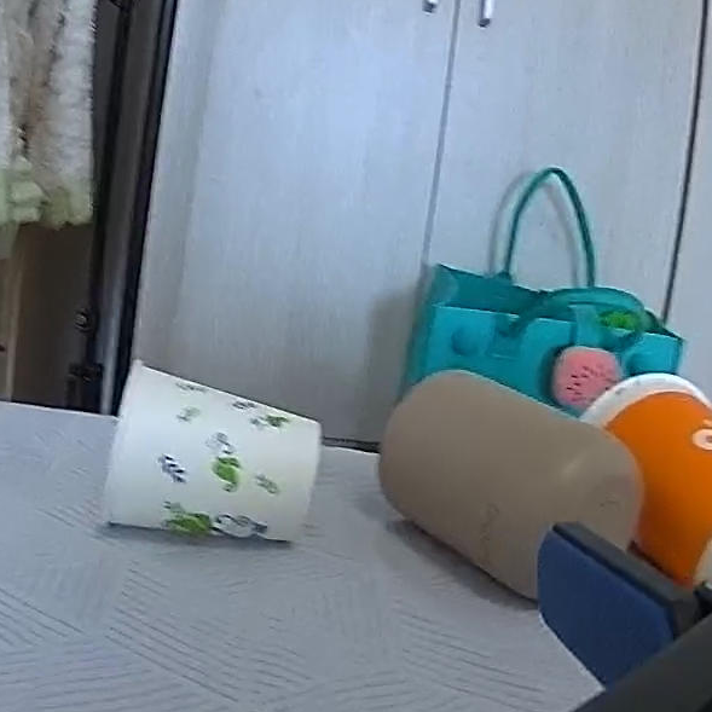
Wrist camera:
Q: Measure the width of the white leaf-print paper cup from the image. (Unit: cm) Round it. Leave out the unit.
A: 8
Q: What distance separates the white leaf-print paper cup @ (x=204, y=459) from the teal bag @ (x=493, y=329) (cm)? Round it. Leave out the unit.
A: 63
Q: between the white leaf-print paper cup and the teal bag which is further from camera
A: teal bag
